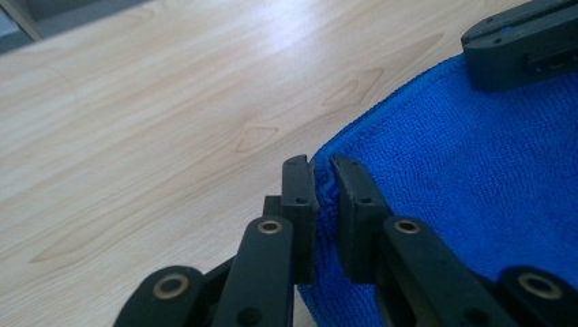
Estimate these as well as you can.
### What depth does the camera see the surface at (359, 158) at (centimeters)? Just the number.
10.5

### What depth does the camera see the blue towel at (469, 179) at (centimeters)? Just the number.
12.1

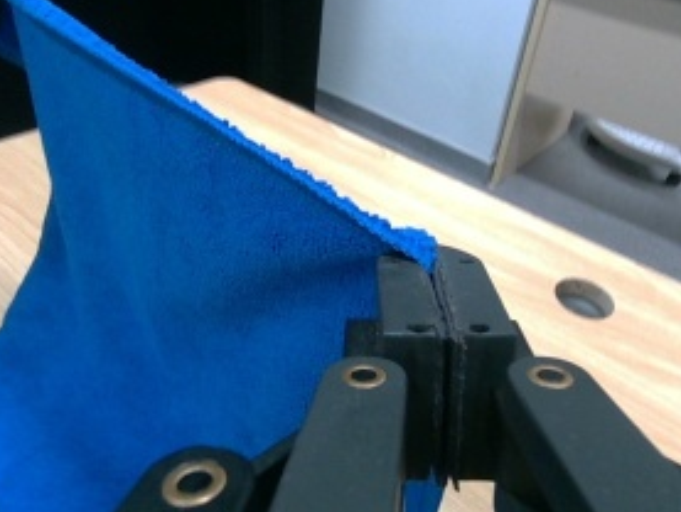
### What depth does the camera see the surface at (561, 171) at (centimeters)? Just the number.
180.5

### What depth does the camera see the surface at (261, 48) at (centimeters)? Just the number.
146.8

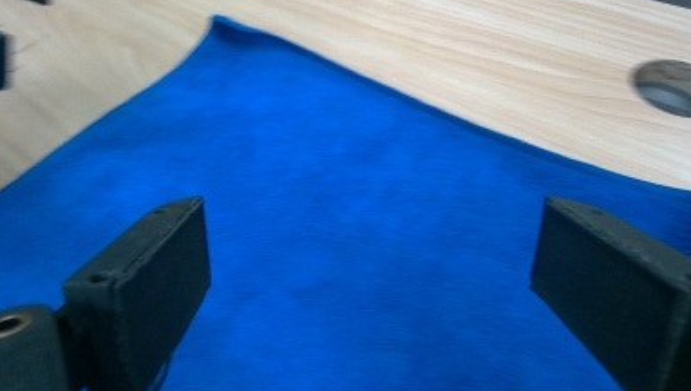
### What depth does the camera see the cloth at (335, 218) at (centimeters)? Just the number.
19.2

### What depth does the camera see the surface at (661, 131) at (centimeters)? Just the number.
21.2

